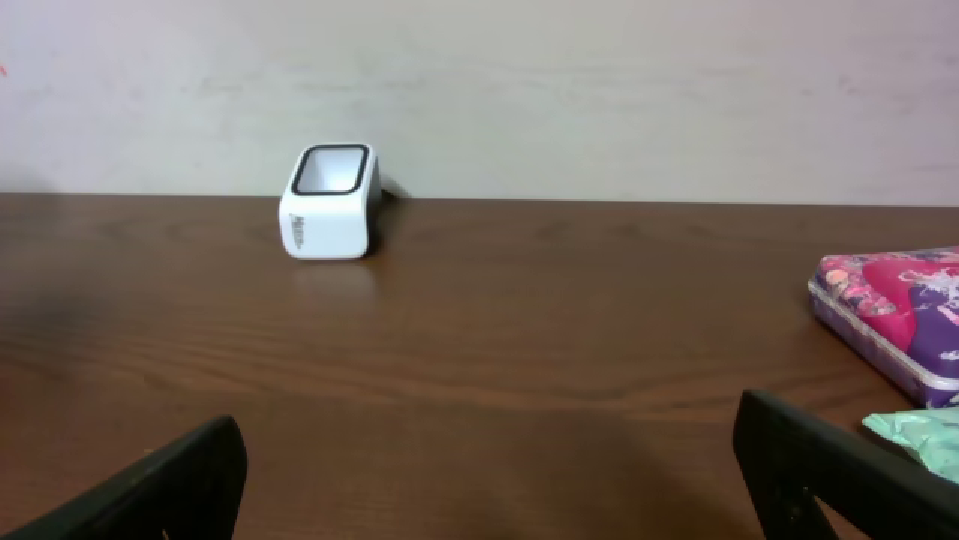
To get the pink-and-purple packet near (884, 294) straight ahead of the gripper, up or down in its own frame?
down

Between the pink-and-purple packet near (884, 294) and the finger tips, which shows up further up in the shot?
the pink-and-purple packet near (884, 294)

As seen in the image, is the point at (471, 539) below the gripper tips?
yes

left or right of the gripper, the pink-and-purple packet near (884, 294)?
right

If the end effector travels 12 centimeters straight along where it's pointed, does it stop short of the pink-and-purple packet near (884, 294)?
yes

